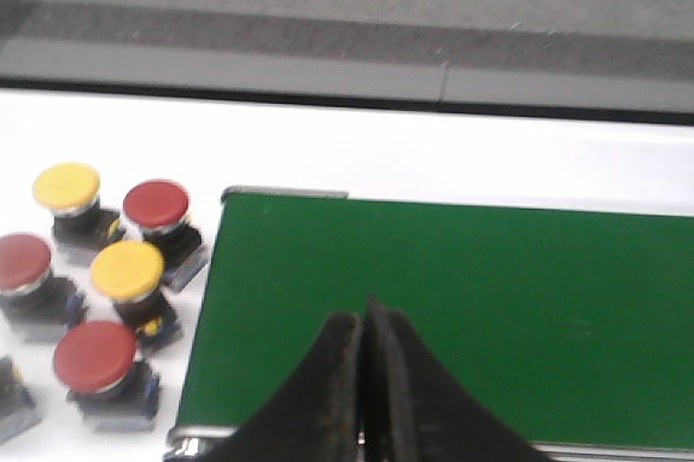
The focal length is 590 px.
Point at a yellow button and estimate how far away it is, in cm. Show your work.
Pixel: (127, 269)
Edges: (91, 270), (163, 270)
Apparent size = 163 - 91 = 72 px
Actual size ≈ 3.7 cm
Depth = focal length × actual size / apparent size = 590 × 3.7 / 72 = 30.3 cm
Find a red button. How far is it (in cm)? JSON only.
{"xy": [17, 258], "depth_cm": 32.3}
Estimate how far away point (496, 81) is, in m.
0.516
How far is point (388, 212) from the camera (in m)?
0.369
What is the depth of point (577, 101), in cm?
53.6
